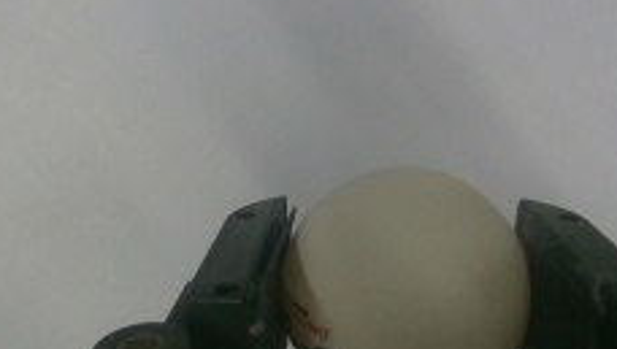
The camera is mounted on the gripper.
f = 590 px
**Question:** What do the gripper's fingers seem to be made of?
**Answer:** Dark, hard plastic or metal

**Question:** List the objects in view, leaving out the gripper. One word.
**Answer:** Ball

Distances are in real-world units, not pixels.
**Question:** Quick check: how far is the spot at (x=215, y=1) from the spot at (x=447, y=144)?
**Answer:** About 10.7 centimetres, straight-line.

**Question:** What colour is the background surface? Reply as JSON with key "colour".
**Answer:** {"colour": "white"}

